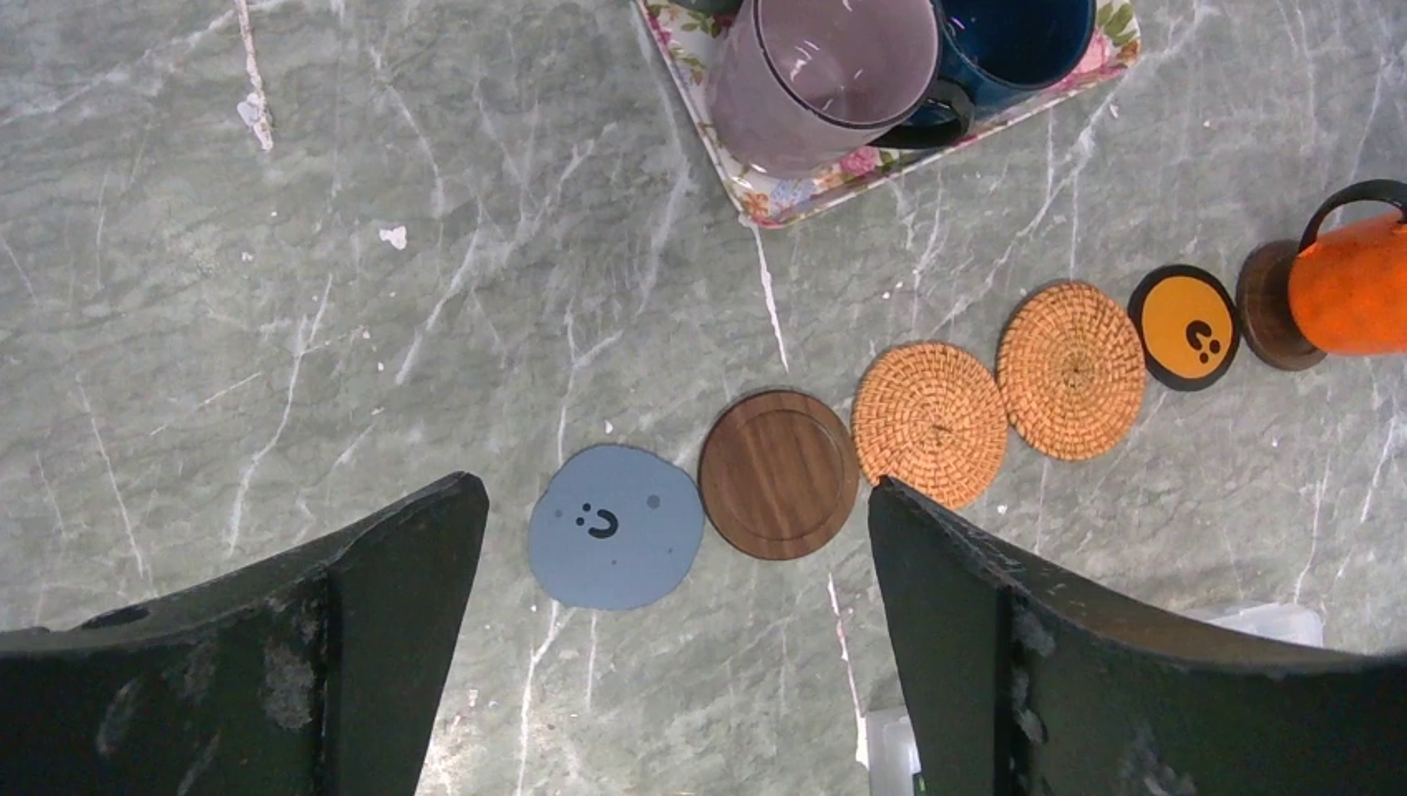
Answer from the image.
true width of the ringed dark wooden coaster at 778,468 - 9 centimeters
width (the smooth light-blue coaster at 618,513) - 9 centimeters
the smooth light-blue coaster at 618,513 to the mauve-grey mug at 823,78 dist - 25 centimeters
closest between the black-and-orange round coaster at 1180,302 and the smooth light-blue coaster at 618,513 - the smooth light-blue coaster
